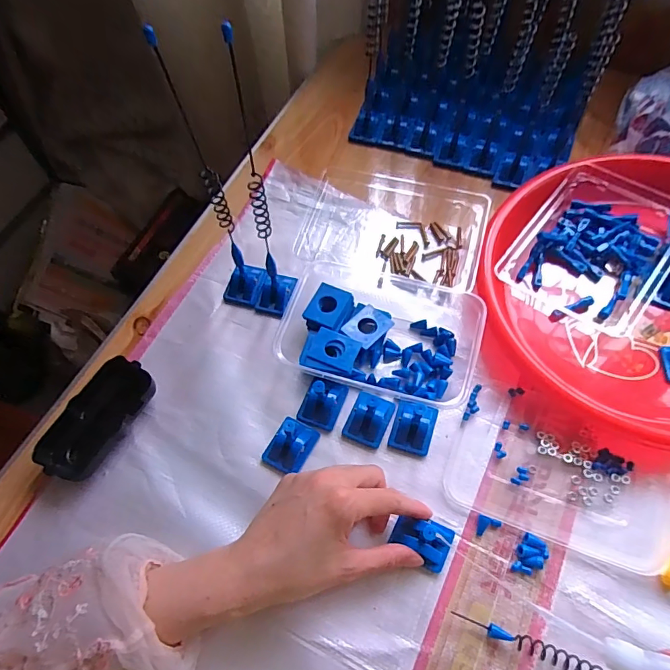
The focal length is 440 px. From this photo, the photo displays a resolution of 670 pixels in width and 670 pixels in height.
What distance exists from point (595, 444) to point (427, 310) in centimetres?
18.5

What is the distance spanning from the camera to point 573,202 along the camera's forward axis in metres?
0.486

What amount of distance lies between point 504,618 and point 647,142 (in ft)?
1.586

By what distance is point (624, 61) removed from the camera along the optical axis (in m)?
0.603

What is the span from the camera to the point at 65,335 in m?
0.864

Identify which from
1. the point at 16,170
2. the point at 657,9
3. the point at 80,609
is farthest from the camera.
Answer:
the point at 16,170

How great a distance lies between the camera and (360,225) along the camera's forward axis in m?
0.501

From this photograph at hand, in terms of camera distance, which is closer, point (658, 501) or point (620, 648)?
point (620, 648)

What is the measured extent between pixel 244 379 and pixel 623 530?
1.085ft

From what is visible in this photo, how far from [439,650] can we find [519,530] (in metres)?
0.107

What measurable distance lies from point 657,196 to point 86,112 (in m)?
1.049

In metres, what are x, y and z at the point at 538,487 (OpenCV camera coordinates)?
(0.162, 0.125, 0.345)

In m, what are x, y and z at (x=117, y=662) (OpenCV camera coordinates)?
(-0.127, 0.190, 0.226)

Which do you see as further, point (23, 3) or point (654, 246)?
point (23, 3)

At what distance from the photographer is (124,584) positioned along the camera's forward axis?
0.247 meters

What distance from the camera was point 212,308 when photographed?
0.445m

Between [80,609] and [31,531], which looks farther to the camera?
[31,531]

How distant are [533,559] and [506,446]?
90 mm

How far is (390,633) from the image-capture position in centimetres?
29.0

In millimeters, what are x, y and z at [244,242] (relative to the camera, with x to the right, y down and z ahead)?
(-99, -93, 492)

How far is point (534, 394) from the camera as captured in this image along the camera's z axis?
386 millimetres

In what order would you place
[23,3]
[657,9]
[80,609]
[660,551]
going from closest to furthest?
[80,609], [660,551], [657,9], [23,3]

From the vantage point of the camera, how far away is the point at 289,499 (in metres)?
0.296
